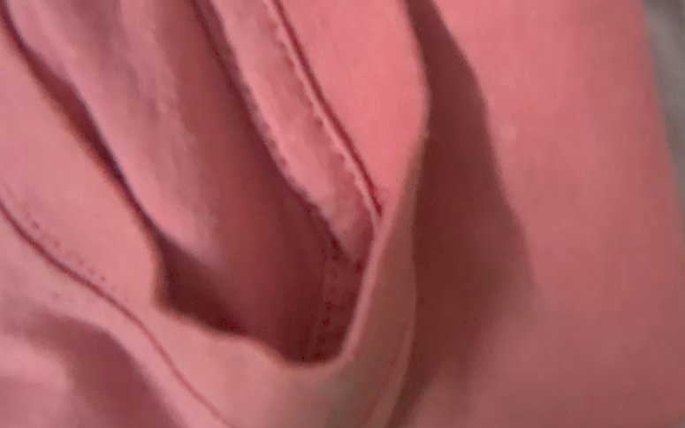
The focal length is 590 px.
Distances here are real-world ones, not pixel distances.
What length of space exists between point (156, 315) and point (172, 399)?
0.052ft

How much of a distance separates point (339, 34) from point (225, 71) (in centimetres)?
2.0

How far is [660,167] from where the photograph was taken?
3.22 inches

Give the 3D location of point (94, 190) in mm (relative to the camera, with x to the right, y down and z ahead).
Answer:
(-38, -4, 106)

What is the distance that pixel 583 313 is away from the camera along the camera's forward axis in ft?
0.30

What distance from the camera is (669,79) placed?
8.2 centimetres

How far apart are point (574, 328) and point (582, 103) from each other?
0.112 feet

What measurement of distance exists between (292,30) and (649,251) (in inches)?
2.53

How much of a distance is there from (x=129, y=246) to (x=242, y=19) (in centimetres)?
3.8

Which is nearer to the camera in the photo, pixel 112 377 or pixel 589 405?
pixel 589 405

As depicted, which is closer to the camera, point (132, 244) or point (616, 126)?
point (616, 126)

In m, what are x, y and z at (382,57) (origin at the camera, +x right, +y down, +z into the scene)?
(0.006, -0.022, 0.090)

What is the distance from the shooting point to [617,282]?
3.45 inches

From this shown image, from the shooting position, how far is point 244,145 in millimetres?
100

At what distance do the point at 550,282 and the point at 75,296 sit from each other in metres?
0.08

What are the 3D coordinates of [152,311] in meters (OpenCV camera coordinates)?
(-0.028, 0.013, 0.102)

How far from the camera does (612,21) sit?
7.8 cm

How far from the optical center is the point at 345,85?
9.4 centimetres

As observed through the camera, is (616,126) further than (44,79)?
No

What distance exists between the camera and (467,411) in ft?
0.34

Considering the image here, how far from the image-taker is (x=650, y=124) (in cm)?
8.1
